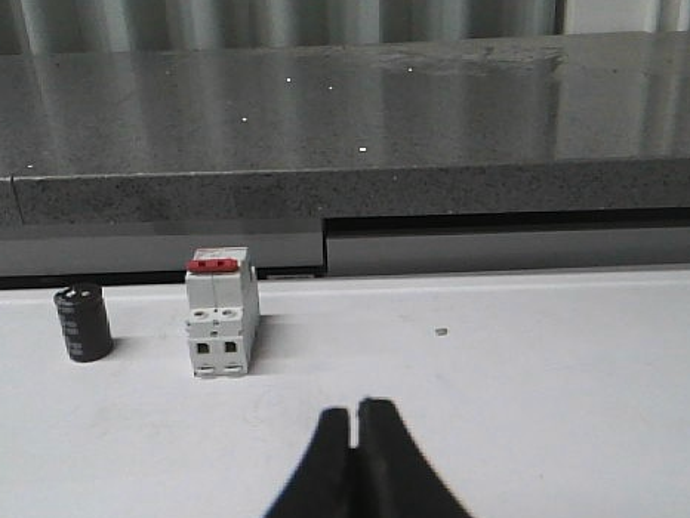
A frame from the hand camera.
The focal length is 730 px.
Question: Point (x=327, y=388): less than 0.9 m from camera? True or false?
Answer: True.

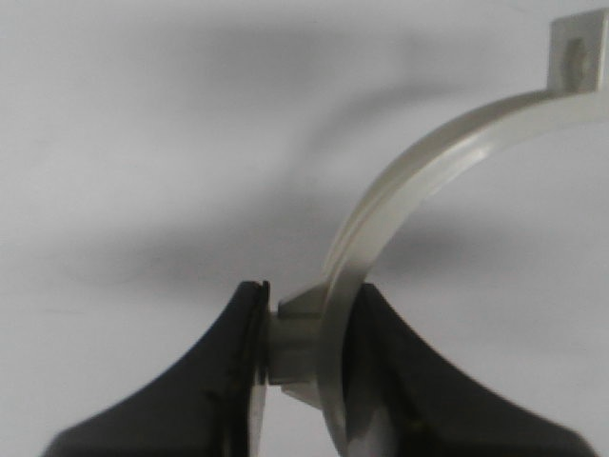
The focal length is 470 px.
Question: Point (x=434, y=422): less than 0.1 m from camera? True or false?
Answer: True.

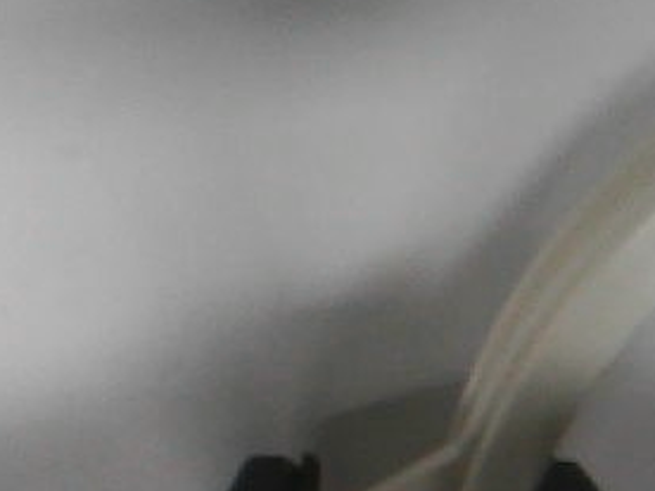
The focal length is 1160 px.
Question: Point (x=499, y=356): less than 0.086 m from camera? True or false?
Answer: False.

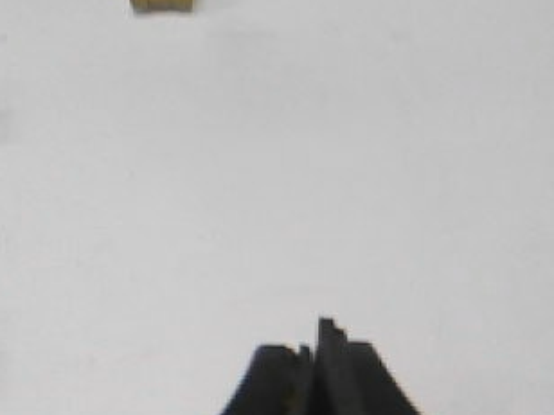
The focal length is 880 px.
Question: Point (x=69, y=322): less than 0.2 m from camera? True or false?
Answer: False.

